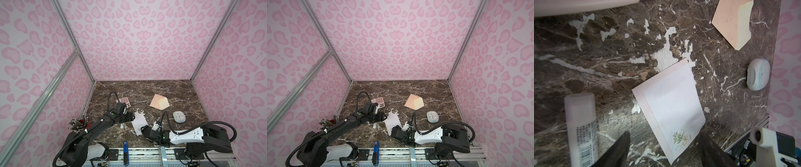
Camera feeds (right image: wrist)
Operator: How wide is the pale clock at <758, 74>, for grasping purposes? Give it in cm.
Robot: 7.6
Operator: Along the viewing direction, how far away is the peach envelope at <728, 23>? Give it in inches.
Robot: 9.4
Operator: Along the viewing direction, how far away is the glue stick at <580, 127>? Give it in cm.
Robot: 9.8
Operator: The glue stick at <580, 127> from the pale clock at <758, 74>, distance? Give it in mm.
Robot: 448
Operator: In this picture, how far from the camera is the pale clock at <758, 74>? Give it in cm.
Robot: 30.1
